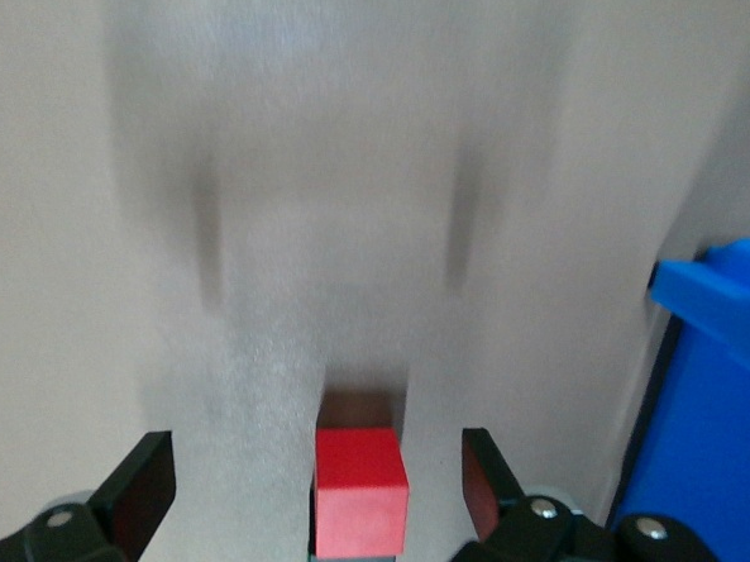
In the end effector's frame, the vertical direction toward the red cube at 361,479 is down.
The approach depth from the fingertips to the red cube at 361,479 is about 1.7 centimeters.
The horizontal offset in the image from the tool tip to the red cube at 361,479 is 1.5 centimeters right.
